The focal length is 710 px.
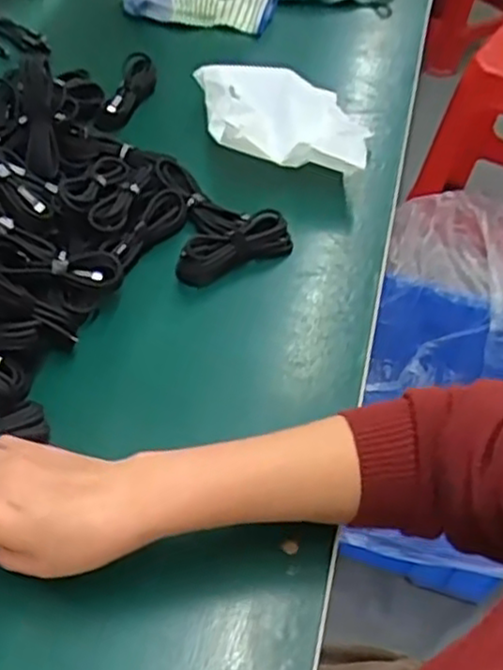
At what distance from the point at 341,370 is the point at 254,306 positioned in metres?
0.092

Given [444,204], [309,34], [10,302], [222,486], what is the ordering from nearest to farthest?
[222,486] < [10,302] < [309,34] < [444,204]

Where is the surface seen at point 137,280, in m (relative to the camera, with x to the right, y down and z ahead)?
(-0.097, -0.045, 0.605)

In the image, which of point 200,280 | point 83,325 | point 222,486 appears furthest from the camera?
point 200,280

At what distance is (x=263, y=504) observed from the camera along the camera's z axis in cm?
40.4

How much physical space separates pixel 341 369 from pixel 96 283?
0.213m

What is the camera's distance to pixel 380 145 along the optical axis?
0.829m

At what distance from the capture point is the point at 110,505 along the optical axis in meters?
0.382

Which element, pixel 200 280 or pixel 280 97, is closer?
pixel 200 280

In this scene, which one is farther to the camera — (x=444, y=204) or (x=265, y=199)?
(x=444, y=204)

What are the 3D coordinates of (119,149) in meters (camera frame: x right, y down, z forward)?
(-0.133, -0.182, 0.731)

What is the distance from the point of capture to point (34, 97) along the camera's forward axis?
66.5cm

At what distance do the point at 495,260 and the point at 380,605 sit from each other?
776 mm

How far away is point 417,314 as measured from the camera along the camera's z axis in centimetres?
156.1

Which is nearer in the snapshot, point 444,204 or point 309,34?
point 309,34

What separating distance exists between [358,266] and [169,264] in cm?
17.2

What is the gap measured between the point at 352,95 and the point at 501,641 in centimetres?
77.2

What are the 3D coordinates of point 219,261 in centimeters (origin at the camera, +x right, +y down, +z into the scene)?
(-2.9, -6.2, 63.3)

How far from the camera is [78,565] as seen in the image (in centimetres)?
38.1

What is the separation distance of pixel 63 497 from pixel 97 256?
0.861ft

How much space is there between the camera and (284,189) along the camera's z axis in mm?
757

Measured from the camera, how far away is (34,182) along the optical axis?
25.05 inches

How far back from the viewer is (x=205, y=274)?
626mm
